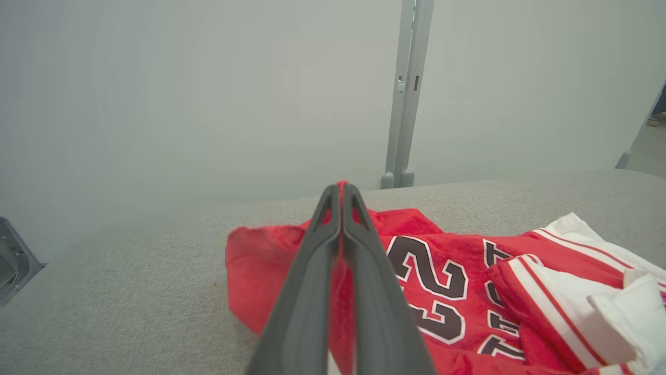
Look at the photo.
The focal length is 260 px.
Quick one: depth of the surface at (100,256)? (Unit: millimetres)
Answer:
Somewhere near 292mm.
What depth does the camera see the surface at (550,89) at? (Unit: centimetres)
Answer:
I'd estimate 71.3cm.
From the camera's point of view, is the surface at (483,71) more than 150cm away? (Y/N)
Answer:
N
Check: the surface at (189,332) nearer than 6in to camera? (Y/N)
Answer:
N
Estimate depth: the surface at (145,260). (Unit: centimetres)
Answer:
It's about 27.9cm away.
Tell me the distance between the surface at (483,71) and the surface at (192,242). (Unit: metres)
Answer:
That's roughly 0.748m.
